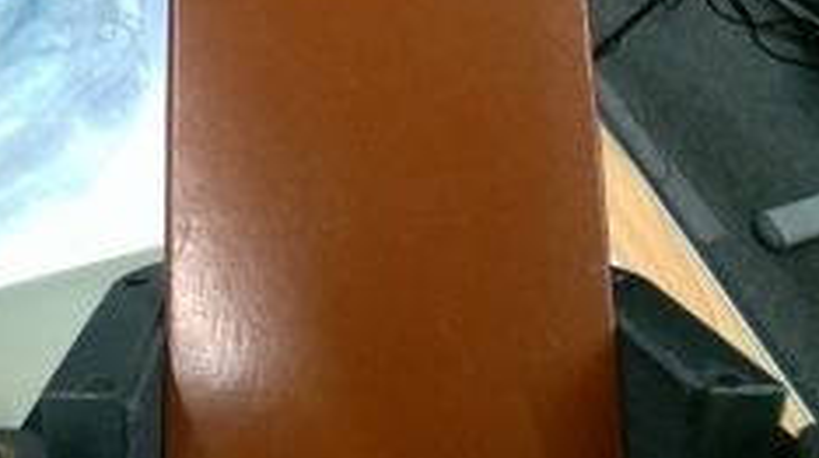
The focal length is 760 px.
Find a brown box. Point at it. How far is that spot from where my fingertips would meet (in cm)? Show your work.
Where the fingertips would meet: at (367, 307), depth ≈ 11.2 cm
Brown box: at (383, 263), depth ≈ 8.3 cm
Ahead = object depth − fingertip depth = 8.3 − 11.2 = -2.9 cm
Right of the fingertips ≈ -0.1 cm
Down from the fingertips ≈ -0.6 cm
Total distance = √(ahead² + right² + down²) = √((-2.9)² + (-0.1)² + (-0.6)²) = 3.0 cm
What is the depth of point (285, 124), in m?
0.09
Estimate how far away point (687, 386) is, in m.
0.07
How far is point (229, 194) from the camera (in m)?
0.08
